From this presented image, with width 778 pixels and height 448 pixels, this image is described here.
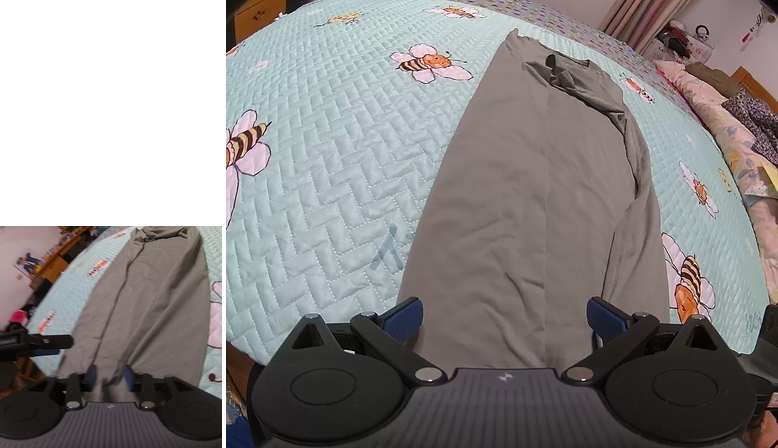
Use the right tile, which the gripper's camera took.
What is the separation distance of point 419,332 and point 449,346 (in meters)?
0.022

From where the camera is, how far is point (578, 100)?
390 millimetres

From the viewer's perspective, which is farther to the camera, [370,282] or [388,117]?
[388,117]

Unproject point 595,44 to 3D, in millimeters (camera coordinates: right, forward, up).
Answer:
(375, 795, 803)

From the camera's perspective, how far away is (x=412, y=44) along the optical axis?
0.329 meters

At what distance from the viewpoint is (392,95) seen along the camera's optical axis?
0.250m

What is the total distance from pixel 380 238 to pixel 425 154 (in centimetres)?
9.3

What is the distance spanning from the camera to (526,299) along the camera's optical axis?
192 millimetres

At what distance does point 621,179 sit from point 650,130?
28.1 centimetres

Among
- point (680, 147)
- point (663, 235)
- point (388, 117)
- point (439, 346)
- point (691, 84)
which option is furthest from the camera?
point (691, 84)

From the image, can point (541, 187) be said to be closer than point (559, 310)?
No

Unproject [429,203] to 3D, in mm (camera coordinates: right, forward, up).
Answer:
(-61, 200, 28)

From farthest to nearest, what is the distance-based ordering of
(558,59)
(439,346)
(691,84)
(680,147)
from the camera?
(691,84), (680,147), (558,59), (439,346)

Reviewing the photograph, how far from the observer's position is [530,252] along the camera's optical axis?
0.696ft

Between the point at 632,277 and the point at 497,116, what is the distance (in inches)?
9.21

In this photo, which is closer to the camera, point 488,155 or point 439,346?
point 439,346

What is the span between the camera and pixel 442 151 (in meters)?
0.233

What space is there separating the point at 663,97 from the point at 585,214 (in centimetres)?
86.9

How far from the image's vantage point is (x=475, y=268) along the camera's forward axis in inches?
7.50

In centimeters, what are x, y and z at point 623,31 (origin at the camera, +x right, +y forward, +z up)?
(103.2, 154.4, 181.3)

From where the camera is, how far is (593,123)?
1.197 ft

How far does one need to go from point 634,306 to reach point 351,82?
41.6 centimetres

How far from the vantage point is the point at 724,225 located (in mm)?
424
